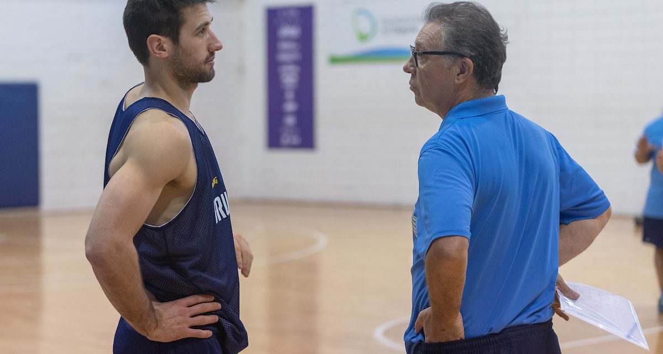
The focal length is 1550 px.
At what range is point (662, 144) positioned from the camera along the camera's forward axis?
1088 centimetres

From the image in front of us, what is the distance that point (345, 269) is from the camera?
44.4 feet

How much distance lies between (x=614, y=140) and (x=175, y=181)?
53.7 feet

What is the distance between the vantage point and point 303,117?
78.6 feet

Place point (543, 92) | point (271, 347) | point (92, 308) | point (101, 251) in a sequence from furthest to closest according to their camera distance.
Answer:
point (543, 92)
point (92, 308)
point (271, 347)
point (101, 251)

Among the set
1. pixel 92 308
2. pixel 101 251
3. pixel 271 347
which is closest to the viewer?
pixel 101 251

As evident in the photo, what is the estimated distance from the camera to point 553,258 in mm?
3602

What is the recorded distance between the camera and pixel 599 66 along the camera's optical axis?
63.8 feet

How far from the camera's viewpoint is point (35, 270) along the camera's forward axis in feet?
44.4

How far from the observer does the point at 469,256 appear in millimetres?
3391

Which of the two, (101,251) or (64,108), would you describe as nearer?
(101,251)

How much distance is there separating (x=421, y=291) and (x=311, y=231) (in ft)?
47.9

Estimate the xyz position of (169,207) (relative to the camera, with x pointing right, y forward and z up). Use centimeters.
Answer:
(-38, 361, -7)

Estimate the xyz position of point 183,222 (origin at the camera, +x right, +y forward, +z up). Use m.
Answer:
(-0.34, 3.60, -0.10)

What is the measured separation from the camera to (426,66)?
11.6 ft

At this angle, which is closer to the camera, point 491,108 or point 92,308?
point 491,108

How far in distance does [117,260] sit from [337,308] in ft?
24.5

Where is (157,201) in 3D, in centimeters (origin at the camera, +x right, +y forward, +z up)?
(-40, 357, -6)

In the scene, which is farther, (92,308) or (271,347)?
(92,308)

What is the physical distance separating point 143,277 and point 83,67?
1826cm

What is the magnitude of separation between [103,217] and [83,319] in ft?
23.2

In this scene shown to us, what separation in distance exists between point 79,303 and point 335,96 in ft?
41.1

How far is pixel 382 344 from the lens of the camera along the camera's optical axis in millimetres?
8914
